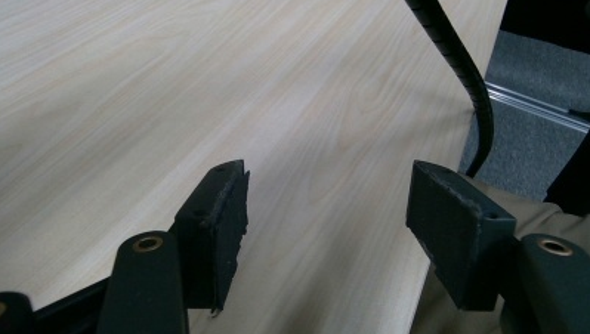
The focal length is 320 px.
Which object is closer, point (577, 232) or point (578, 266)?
point (578, 266)

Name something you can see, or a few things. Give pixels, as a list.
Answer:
- black cable (460,59)

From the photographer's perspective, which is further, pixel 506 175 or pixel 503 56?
pixel 503 56

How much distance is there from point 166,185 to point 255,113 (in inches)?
2.92

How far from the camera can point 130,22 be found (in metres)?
0.271

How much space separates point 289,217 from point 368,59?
15.4 cm

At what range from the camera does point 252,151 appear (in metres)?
0.198

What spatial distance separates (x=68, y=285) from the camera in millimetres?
149

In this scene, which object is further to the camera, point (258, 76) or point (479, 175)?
point (479, 175)

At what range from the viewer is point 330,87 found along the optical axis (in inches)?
9.23

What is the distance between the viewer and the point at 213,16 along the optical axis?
28.1 centimetres

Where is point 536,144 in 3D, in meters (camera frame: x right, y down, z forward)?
(0.794, -0.076, 1.035)

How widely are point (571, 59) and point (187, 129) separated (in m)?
1.693

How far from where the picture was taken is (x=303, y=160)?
19.6 cm

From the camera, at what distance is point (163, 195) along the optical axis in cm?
17.8

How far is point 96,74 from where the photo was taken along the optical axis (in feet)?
0.764

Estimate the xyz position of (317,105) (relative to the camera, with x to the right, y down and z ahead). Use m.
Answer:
(0.015, -0.043, 0.224)

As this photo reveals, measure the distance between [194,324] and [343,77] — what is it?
188 millimetres
